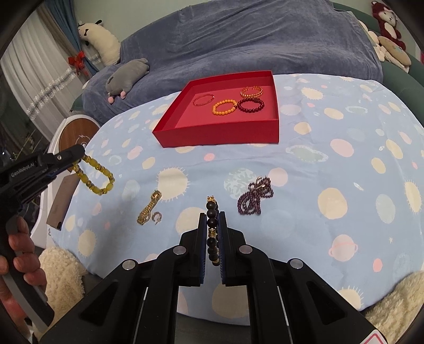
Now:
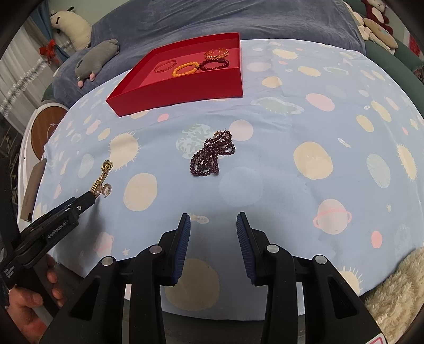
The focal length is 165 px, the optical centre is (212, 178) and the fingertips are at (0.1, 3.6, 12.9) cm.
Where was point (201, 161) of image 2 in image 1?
[247, 202]
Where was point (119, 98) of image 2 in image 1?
[166, 132]
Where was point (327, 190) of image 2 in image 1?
[341, 228]
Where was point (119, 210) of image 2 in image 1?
[170, 236]
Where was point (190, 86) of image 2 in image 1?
[233, 131]
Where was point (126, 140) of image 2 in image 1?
[175, 175]
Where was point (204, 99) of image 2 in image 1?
[245, 143]
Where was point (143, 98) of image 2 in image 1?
[189, 135]
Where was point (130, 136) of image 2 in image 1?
[180, 171]
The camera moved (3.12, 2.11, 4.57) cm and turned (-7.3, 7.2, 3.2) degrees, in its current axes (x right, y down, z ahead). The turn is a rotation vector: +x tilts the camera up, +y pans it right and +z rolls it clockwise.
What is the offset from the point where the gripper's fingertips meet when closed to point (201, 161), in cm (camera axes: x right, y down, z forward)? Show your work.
In image 1: (247, 202)
Lens distortion: small
Corrected for the turn = (247, 202) rotated by (7.3, -7.2, -3.2) degrees = (226, 179)
Shift in x = 226 - 201 = 25 px
Pixels from centre = 226 - 212 = 14 px
Depth = (focal length × move right - pixels from centre × move ahead) / shift = (165 × 3.12 - 14 × 4.57) / 25 = (514.8 - 63.98) / 25 = 450.82 / 25 = 18.0 cm
Right of the camera = (x - centre x) × depth / focal length = (201 - 212) × 18.0 / 165 = -1.2 cm
Down from the camera = (y - centre y) × depth / focal length = (161 - 178) × 18.0 / 165 = -1.9 cm
From the fingertips = (right, down, depth) - fingertips = (-1.2, -1.9, 18.0) - (0.1, 3.6, 12.9) = (-1.3, -5.5, 5.1) cm
Between the fingers? no
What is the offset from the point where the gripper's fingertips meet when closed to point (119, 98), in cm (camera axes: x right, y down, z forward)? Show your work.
In image 1: (166, 132)
Lens distortion: too large to triangulate
Estimated depth ≈ 22.8 cm
Right of the camera ≈ -16.1 cm
Down from the camera ≈ -13.9 cm
From the fingertips = (right, down, depth) - fingertips = (-16.1, -13.9, 22.8) - (0.1, 3.6, 12.9) = (-16.2, -17.5, 9.9) cm
Between the fingers? no
